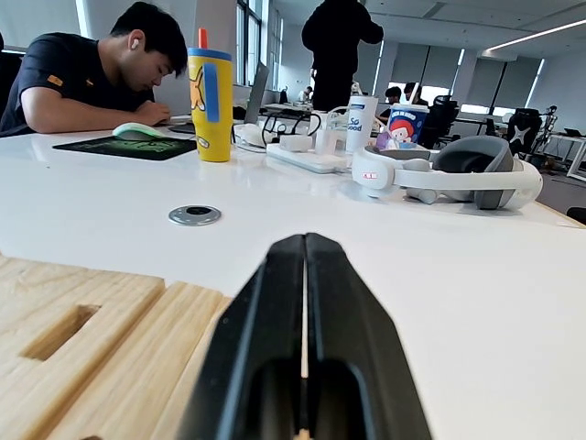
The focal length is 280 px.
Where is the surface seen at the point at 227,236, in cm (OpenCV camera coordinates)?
(-7.4, 0.4, 29.1)

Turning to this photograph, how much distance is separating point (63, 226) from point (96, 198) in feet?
0.279

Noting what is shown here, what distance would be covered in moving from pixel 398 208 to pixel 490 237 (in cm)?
12.5

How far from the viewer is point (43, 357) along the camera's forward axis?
12.7 cm

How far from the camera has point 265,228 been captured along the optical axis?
1.040ft

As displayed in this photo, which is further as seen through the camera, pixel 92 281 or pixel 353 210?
pixel 353 210

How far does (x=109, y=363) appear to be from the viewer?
124mm

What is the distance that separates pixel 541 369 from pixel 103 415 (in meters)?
0.232

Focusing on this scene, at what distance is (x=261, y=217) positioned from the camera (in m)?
0.344

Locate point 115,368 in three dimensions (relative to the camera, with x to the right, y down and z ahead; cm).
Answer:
(-8.0, 6.0, 12.2)

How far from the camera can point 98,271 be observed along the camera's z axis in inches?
6.97

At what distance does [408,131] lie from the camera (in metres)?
0.684

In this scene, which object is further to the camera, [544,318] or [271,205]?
[271,205]

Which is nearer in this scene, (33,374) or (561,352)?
(33,374)

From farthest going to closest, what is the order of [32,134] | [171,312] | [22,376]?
[32,134] > [171,312] > [22,376]

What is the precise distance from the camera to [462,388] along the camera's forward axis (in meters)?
0.152

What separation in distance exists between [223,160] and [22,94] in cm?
59.0

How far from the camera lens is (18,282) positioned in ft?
0.526

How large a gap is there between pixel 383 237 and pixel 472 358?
16.8 cm

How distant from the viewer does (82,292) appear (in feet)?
0.520

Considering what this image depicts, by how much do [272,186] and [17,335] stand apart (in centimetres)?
37.9

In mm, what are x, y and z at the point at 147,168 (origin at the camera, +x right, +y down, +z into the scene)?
(-272, -116, 503)

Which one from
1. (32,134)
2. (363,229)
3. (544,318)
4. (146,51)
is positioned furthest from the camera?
(146,51)
